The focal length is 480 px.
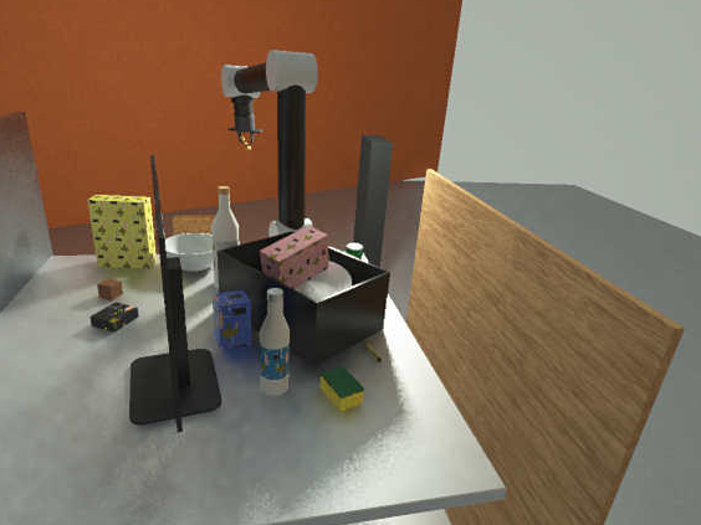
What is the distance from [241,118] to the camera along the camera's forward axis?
1821mm

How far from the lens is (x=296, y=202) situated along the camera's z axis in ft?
4.834

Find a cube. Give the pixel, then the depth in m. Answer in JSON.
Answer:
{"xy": [109, 289], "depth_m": 1.315}

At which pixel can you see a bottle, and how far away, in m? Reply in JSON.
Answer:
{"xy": [274, 346], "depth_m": 0.958}

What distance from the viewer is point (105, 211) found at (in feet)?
4.748

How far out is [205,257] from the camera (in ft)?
4.862

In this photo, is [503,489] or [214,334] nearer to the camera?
[503,489]

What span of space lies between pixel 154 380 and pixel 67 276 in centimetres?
64.4

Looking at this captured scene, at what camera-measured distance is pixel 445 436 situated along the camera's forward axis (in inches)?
36.45

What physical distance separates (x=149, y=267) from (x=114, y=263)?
0.103 m

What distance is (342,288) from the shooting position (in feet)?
4.044

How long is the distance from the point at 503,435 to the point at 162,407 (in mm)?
846

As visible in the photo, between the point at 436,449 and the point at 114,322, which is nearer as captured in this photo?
the point at 436,449

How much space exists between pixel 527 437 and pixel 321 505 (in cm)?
60.1

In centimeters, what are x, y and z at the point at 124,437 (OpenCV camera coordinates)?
(-40.9, 31.8, 87.3)

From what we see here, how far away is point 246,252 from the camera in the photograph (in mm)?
1336

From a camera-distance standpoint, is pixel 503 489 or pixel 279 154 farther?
pixel 279 154

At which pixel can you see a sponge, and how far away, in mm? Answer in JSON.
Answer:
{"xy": [342, 389], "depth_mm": 976}

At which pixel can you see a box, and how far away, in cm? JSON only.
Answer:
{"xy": [114, 317], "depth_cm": 119.5}

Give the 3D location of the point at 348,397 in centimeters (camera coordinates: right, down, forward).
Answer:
(-0.3, 27.6, 96.7)

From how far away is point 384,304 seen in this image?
4.098 ft
